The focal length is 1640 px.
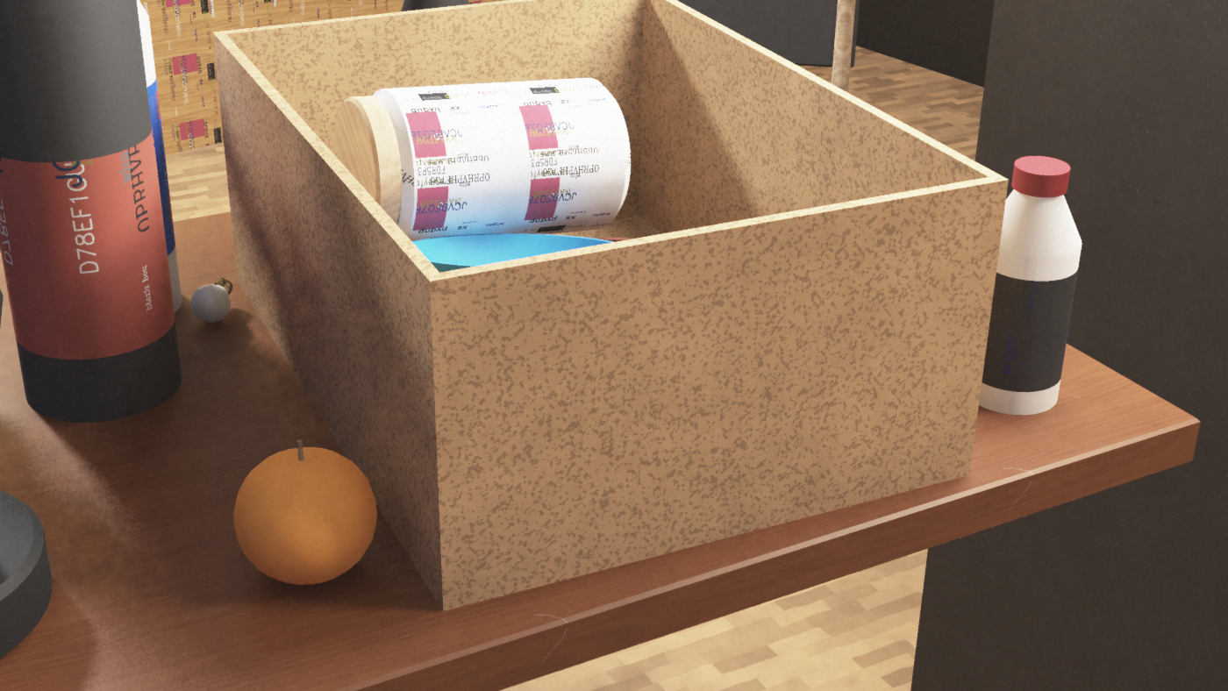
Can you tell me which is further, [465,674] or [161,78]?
[161,78]

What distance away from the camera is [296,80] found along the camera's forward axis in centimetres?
103.9

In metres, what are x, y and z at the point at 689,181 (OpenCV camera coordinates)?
(0.051, -0.111, 1.108)

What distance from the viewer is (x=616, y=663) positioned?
2.157 m

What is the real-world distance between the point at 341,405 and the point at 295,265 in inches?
3.68

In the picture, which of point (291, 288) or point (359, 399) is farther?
point (291, 288)

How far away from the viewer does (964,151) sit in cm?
392.0

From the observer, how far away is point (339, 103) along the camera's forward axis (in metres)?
1.058

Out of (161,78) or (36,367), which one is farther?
(161,78)

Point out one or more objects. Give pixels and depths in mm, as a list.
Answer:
- jar [489,156]: 898 mm
- bulb [212,301]: 1018 mm

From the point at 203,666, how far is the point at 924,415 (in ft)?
1.242

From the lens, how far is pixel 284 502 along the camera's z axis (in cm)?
74.9

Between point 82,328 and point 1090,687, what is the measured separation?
1.066 meters

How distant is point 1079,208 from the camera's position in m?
1.449

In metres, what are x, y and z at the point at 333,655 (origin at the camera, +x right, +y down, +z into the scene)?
(-0.126, 0.139, 0.735)

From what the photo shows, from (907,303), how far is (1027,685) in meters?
0.963

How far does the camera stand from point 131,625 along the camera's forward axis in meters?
0.753

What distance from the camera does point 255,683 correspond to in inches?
28.22
